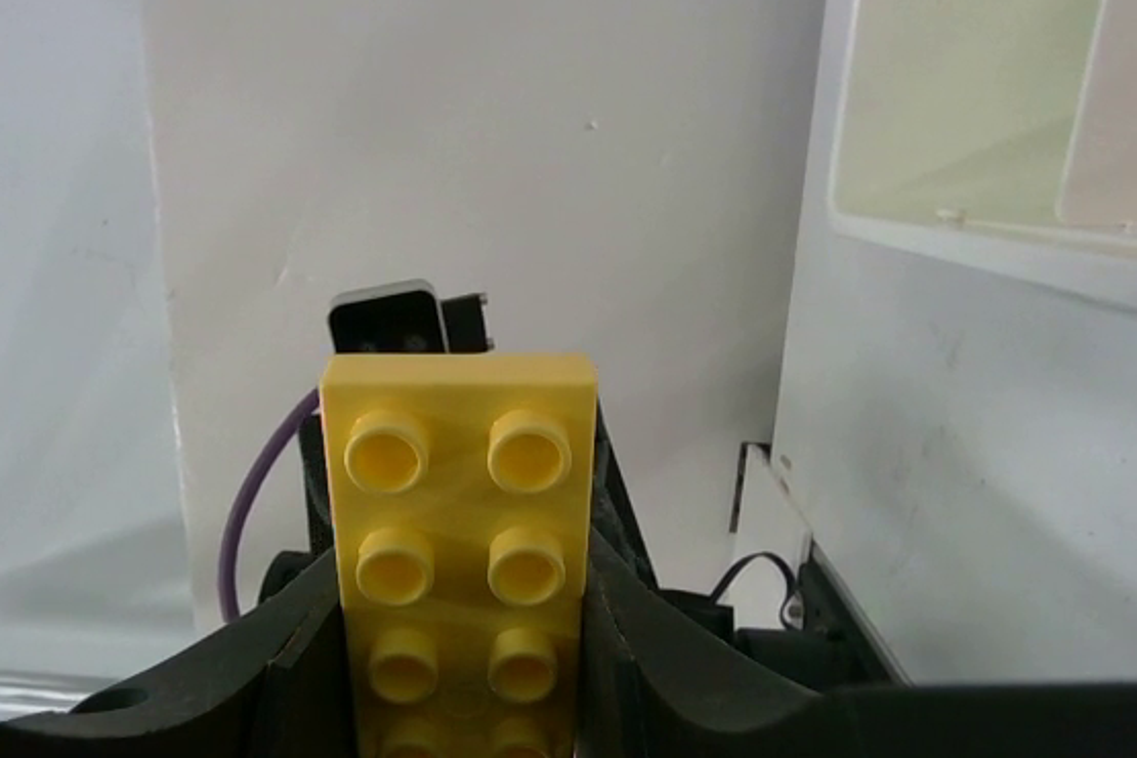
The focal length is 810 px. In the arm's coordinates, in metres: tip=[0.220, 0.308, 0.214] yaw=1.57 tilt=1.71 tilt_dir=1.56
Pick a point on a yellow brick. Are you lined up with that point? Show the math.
Yellow brick: pixel (461, 455)
Where the gripper would land if it went straight down: right of the image
Gap right in the image ≈ -0.020 m
Gap up in the image ≈ -0.048 m
Image right, in the arm's axes = (cos(yaw), sin(yaw)) = (cos(1.57), sin(1.57)) = (0.001, 1.000)
Image up, in the arm's axes = (-sin(yaw), cos(yaw)) = (-1.000, 0.001)
Move = gap right × image right + gap up × image up = -0.020 × (0.001, 1.000) + (-0.048) × (-1.000, 0.001) = (0.048, -0.020) m
New position = tip + move = (0.220, 0.308) + (0.048, -0.020) = (0.268, 0.288) m
Distance to move = √(0.048² + (-0.020)²) = 0.052 m
Lined up (within 0.02 m)? 0.052 ≥ 0.02, so no
